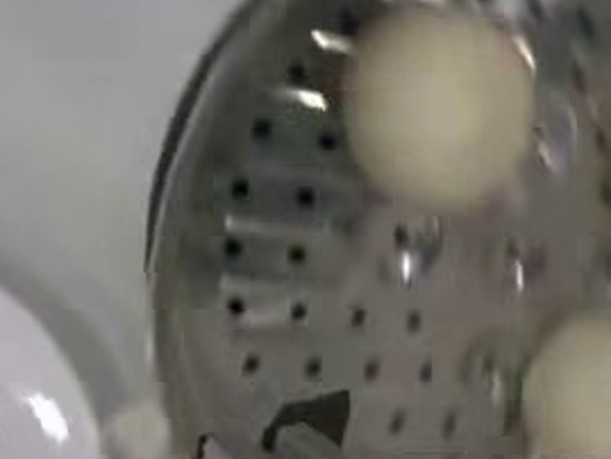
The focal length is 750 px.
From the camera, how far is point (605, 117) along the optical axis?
31.1 cm

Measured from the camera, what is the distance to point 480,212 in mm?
308

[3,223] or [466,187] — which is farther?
[3,223]

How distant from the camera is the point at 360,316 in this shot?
0.31 meters

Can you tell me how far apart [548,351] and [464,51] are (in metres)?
0.14

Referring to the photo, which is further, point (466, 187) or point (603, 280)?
point (603, 280)

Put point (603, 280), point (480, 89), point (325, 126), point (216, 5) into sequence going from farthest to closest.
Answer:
1. point (216, 5)
2. point (603, 280)
3. point (325, 126)
4. point (480, 89)

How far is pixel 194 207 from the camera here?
284 mm

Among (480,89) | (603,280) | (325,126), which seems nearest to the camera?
(480,89)

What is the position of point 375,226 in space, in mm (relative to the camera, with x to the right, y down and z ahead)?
(29, -1, 303)

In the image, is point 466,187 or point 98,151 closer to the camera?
point 466,187

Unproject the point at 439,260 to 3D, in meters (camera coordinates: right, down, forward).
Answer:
(0.056, 0.013, 0.310)

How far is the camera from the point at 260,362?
0.31m

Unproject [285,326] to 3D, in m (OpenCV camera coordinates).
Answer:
(-0.007, 0.038, 0.306)

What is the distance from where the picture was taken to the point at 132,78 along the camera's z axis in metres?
0.42

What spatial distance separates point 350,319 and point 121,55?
20.1cm

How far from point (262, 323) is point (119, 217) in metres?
0.16

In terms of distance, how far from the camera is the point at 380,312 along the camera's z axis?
12.24 inches

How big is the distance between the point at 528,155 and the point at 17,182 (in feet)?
0.87

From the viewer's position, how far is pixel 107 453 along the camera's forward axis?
1.423 feet

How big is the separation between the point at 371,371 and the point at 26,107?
22.8 cm

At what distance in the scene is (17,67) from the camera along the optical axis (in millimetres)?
412

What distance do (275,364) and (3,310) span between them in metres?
0.17
